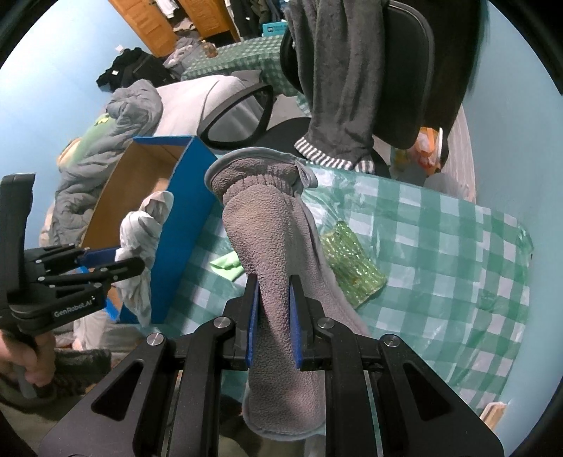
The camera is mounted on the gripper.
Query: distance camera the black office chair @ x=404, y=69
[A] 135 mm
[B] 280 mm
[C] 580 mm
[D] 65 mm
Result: B
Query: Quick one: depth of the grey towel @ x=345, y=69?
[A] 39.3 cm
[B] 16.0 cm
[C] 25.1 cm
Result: A
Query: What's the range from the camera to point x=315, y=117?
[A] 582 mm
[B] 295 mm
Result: A
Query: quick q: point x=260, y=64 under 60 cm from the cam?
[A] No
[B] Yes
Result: A
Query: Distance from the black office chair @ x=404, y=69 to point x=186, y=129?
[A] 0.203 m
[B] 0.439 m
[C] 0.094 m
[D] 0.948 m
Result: D
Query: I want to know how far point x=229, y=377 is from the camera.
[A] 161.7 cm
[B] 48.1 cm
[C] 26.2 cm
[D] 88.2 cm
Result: C
